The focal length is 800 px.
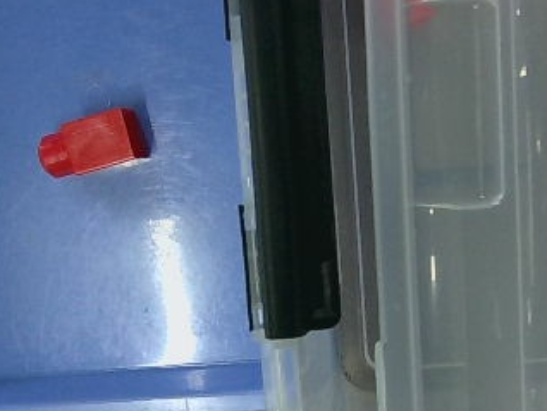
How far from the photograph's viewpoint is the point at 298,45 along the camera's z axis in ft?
1.065

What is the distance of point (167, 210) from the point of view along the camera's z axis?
0.503m

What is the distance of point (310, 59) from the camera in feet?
1.071

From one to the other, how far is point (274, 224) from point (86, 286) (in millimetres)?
223

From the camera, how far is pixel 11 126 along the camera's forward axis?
507mm

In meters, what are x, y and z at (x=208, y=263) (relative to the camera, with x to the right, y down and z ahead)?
(-0.040, 0.037, 0.504)

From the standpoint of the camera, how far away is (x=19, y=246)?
1.682ft

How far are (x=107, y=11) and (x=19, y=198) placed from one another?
129mm

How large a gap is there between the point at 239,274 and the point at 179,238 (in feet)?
0.144

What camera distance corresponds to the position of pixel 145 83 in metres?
0.498

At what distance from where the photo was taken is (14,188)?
510mm

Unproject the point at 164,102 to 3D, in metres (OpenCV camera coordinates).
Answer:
(-0.067, -0.064, 0.498)

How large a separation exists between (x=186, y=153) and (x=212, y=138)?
0.019 metres

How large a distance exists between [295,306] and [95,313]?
22.2 cm

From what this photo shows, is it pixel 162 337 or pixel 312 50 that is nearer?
pixel 312 50

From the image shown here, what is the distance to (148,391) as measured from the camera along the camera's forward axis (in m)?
0.498

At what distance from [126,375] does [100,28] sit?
21.8cm

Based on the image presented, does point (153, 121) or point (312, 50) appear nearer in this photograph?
point (312, 50)

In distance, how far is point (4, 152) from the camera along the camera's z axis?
509 mm

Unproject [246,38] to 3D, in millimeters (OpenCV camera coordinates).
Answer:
(-11, -67, 324)
